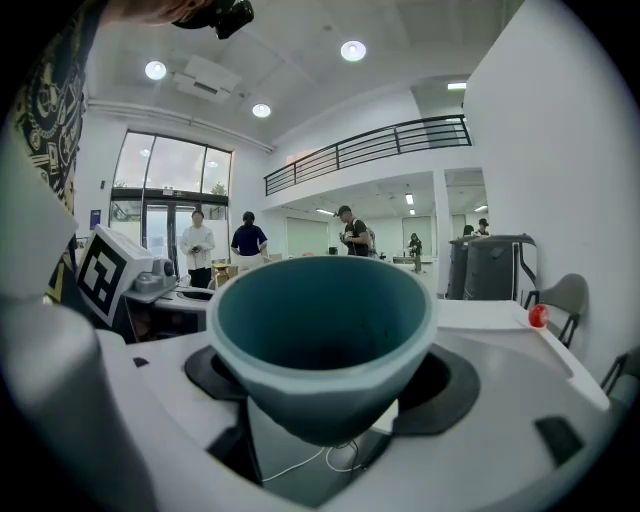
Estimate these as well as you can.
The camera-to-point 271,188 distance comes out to 519 centimeters.
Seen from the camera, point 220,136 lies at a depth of 369 centimeters.
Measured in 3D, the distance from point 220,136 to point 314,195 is 388 centimeters.
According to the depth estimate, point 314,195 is 408 centimeters from the camera.
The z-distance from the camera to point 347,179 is 340 centimeters.
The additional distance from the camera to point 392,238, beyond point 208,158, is 291 centimeters.
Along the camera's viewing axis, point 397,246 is 660 centimeters out.
